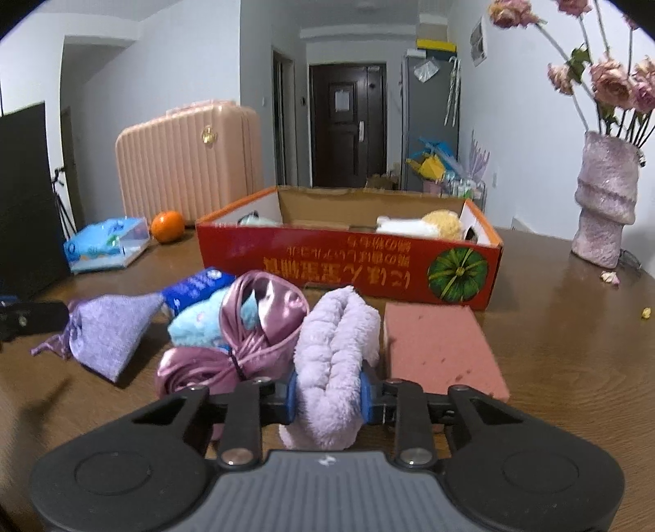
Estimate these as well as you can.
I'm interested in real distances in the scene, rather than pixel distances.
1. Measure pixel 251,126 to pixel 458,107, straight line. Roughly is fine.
105 in
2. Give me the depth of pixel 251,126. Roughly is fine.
20 in
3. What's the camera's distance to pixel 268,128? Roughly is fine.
117 in
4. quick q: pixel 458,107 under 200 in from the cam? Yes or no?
yes
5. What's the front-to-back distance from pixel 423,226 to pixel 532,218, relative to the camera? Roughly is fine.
28 in
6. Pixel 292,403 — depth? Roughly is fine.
4 in
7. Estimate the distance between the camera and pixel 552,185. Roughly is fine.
35 in
